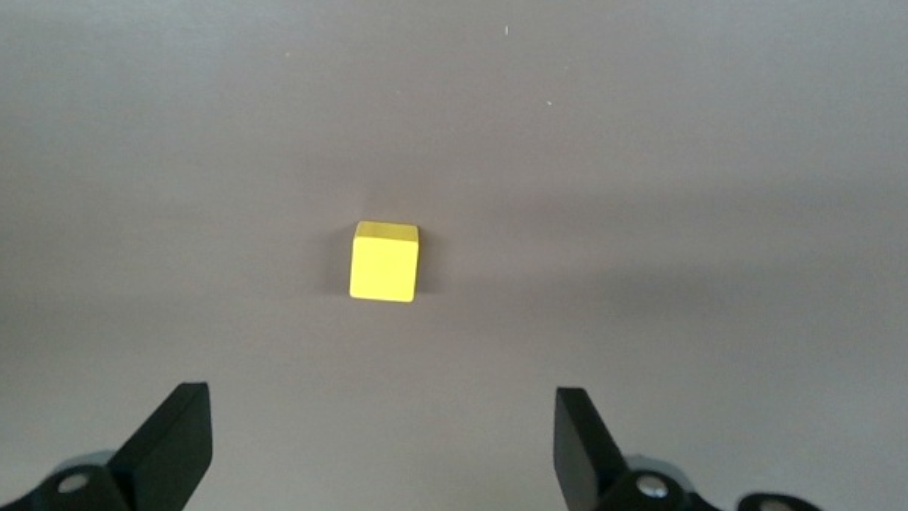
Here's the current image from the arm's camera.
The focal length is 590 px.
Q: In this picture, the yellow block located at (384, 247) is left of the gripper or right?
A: left
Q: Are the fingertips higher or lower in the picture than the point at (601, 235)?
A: lower
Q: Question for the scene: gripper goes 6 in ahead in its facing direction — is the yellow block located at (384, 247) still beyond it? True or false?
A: true
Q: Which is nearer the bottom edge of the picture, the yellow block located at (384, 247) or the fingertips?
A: the fingertips
